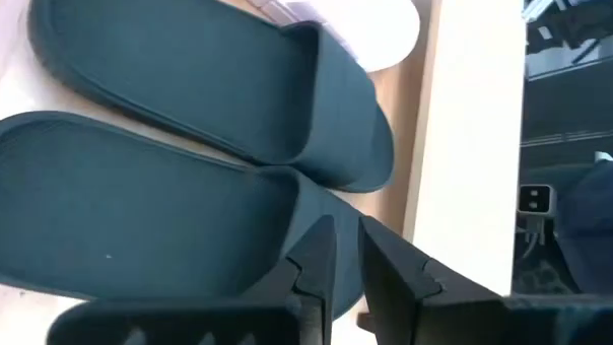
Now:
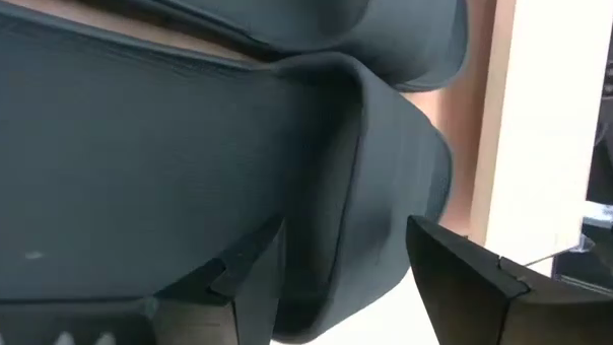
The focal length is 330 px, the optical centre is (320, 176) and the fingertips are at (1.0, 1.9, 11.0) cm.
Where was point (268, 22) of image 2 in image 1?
[256, 145]
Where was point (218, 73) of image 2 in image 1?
[225, 171]
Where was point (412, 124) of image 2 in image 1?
[336, 211]
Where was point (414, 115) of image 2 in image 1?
[338, 206]
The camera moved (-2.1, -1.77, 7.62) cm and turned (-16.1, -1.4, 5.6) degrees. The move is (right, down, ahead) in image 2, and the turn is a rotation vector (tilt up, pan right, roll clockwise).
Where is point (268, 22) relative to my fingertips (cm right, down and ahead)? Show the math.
Same point in image 1: (256, 145)
Lens distortion: small
Without the rotation = (256, 145) rotated by (16.1, 1.4, -5.6) degrees = (253, 53)
Parallax in y = 53 − 22 = 31 px
Pixels from centre = 53 − 176 = -123 px
Depth = (focal length × move down − pixels from centre × move ahead) / parallax = (330 × (-1.77) − (-123) × 7.62) / 31 = (-584.1 − (-937.26)) / 31 = 353.16 / 31 = 11.4 cm
Right of the camera = (x − centre x) × depth / focal length = (268 − 320) × 11.4 / 330 = -1.8 cm
Down from the camera = (y − centre y) × depth / focal length = (22 − 176) × 11.4 / 330 = -5.3 cm
From the fingertips = (right, down, depth) − fingertips = (-1.8, -5.3, 11.4) − (1.0, 1.9, 11.0) = (-2.8, -7.2, 0.4) cm
Would closing now pinch that exact spot? no
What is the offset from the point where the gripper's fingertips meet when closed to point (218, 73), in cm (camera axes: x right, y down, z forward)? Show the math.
Same point in image 1: (225, 171)
Lens distortion: small
Without the rotation = (225, 171) rotated by (16.1, 1.4, -5.6) degrees = (225, 85)
Parallax in y = 85 − 73 = 12 px
Pixels from centre = 85 − 176 = -91 px
Depth = (focal length × move down − pixels from centre × move ahead) / parallax = (330 × (-1.77) − (-91) × 7.62) / 12 = (-584.1 − (-693.42)) / 12 = 109.32 / 12 = 9.1 cm
Right of the camera = (x − centre x) × depth / focal length = (218 − 320) × 9.1 / 330 = -2.8 cm
Down from the camera = (y − centre y) × depth / focal length = (73 − 176) × 9.1 / 330 = -2.8 cm
From the fingertips = (right, down, depth) − fingertips = (-2.8, -2.8, 9.1) − (1.0, 1.9, 11.0) = (-3.8, -4.7, -1.9) cm
Would closing now pinch that exact spot? no
